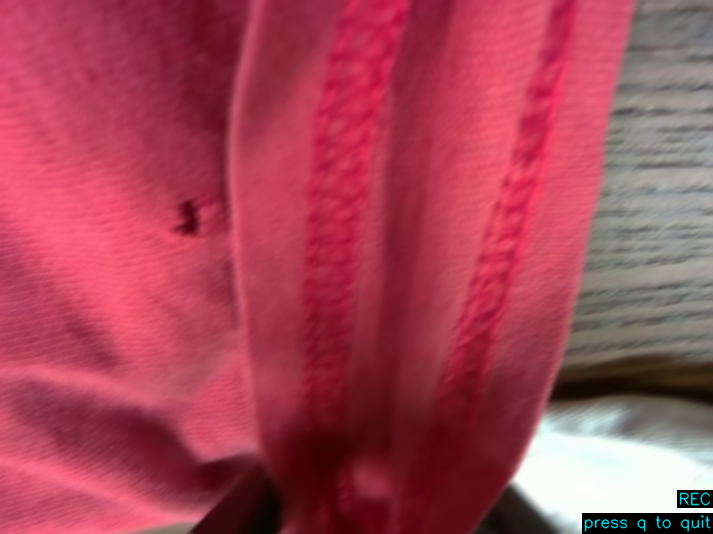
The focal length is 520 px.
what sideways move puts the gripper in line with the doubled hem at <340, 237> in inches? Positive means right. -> -0.2
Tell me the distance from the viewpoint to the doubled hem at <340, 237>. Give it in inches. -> 2.6
